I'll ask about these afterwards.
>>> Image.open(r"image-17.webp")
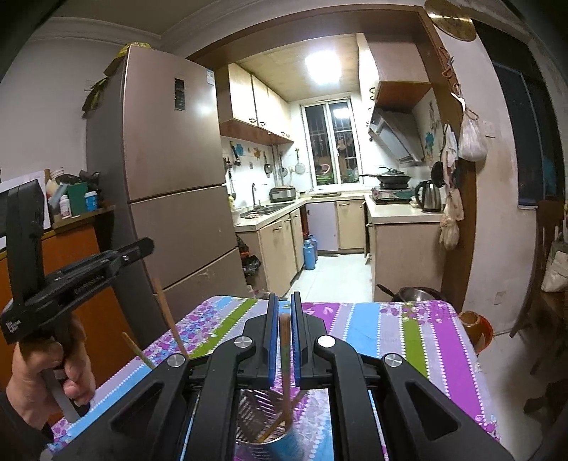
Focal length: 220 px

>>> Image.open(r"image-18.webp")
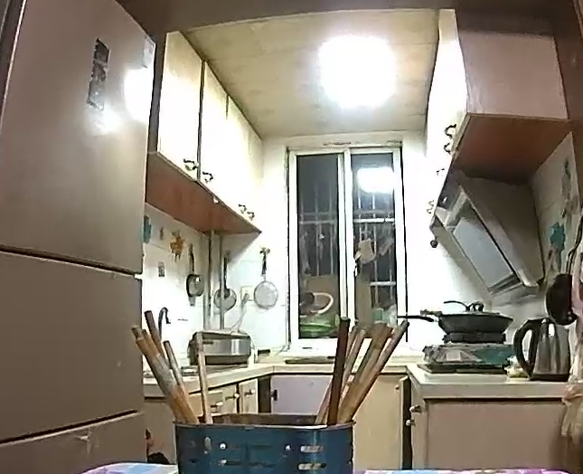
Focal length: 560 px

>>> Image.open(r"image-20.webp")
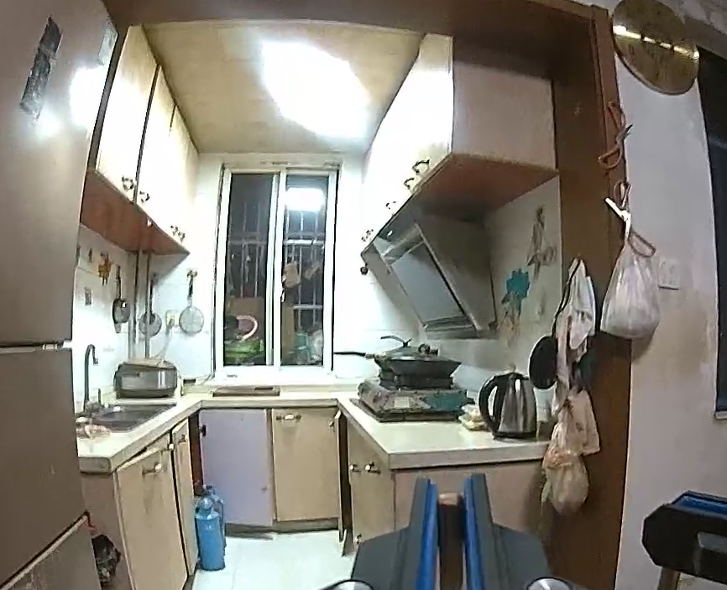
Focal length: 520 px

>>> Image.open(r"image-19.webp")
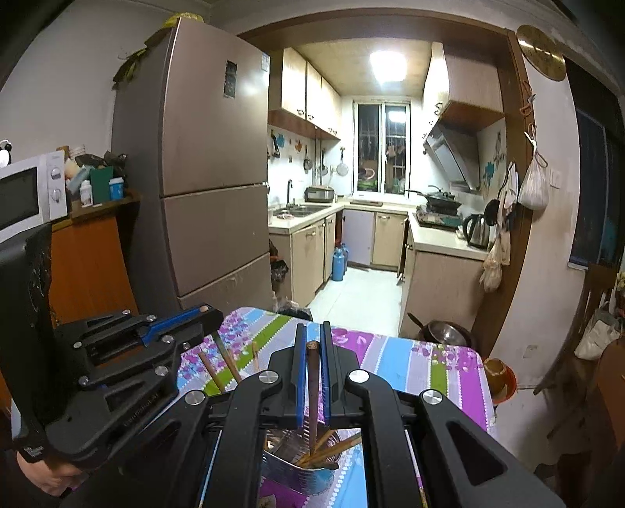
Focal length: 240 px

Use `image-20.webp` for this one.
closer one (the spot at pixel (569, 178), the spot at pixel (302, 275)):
the spot at pixel (569, 178)
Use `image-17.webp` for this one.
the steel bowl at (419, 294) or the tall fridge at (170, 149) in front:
the tall fridge
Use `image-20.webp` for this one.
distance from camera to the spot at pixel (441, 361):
203.9 cm
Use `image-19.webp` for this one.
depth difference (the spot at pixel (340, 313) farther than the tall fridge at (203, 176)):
133.3 cm
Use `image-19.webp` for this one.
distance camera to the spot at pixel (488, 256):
103.2 cm
